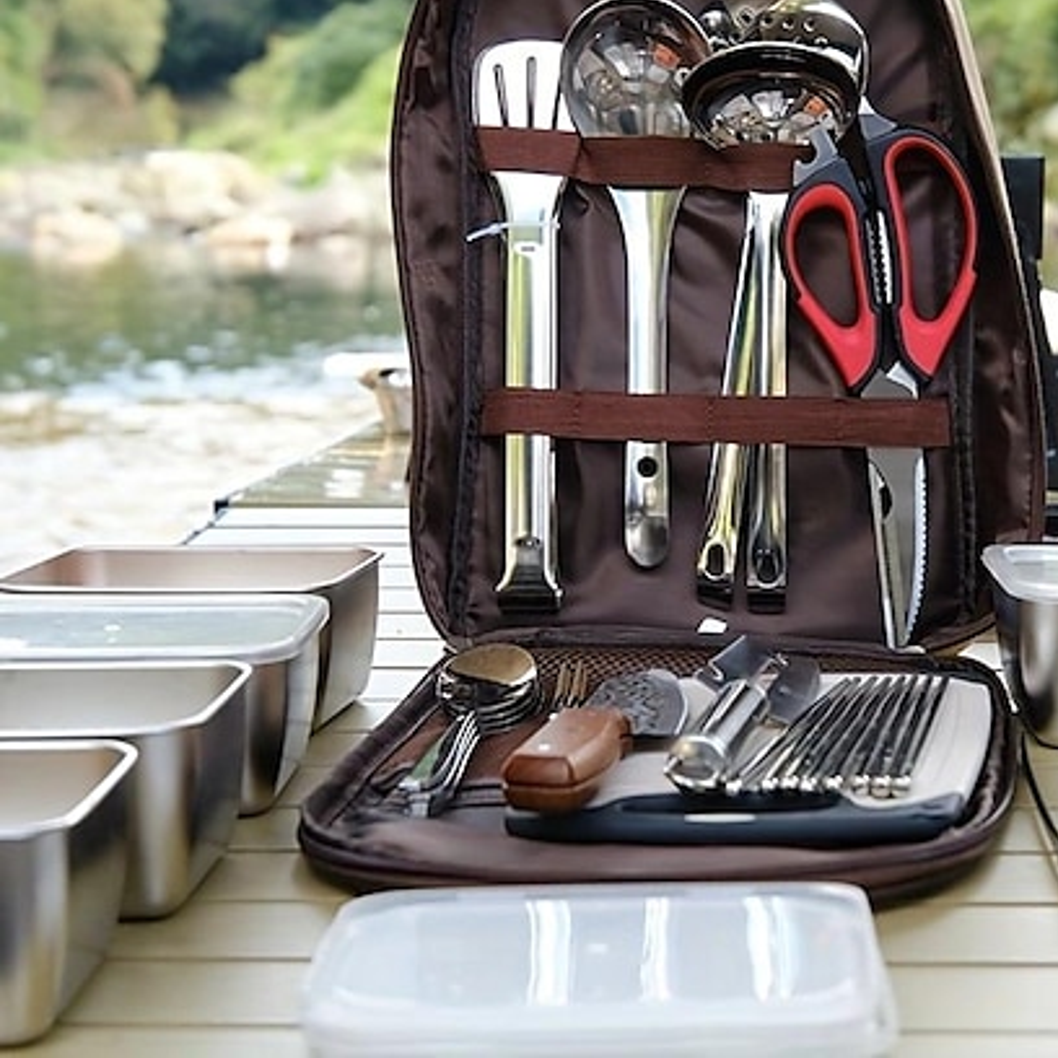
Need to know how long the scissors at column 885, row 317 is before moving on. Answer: 0.7 ft.
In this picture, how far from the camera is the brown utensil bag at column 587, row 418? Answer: 4.5 ft.
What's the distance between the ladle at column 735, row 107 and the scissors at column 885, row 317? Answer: 0.4 ft.
